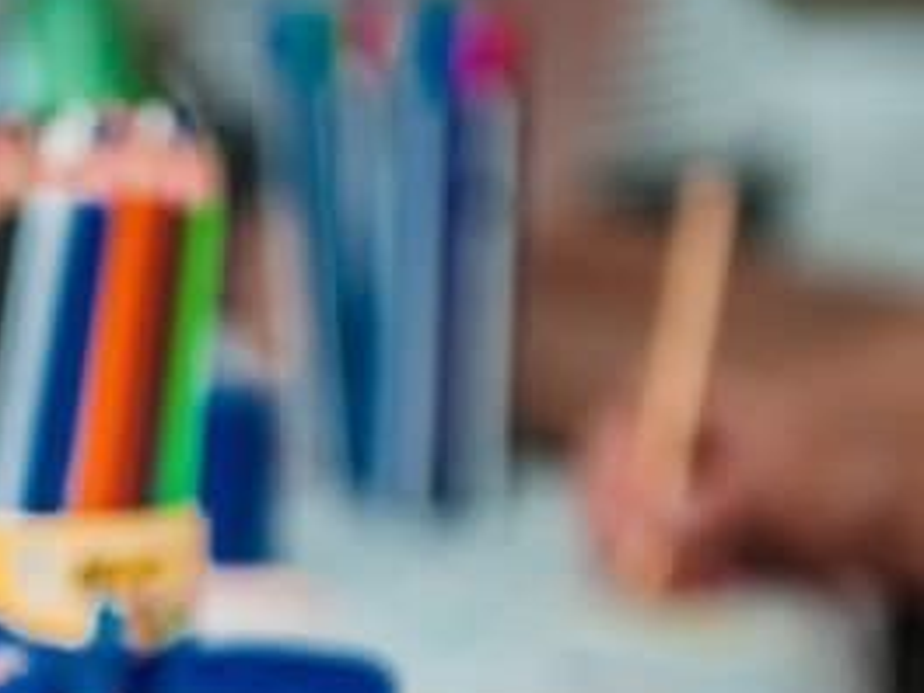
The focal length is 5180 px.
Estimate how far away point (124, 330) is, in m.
1.394
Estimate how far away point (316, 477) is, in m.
2.019
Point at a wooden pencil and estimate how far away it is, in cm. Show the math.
Pixel: (684, 330)
Edges: (659, 491), (708, 169)
Apparent size = √((708 - 659)² + (491 - 169)²) = 326 px
Physical size ≈ 12.1 cm
Distance = focal length × physical size / apparent size = 5180 × 12.1 / 326 = 192.3 cm
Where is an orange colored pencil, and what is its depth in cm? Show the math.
Pixel: (124, 358)
Edges: (103, 505), (148, 197)
Apparent size = √((148 - 103)² + (505 - 197)²) = 311 px
Physical size ≈ 8.4 cm
Distance = focal length × physical size / apparent size = 5180 × 8.4 / 311 = 139.9 cm
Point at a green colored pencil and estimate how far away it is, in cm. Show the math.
Pixel: (190, 355)
Edges: (173, 502), (211, 197)
Apparent size = √((211 - 173)² + (502 - 197)²) = 307 px
Physical size ≈ 8.3 cm
Distance = focal length × physical size / apparent size = 5180 × 8.3 / 307 = 140.0 cm
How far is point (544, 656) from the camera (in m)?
1.720
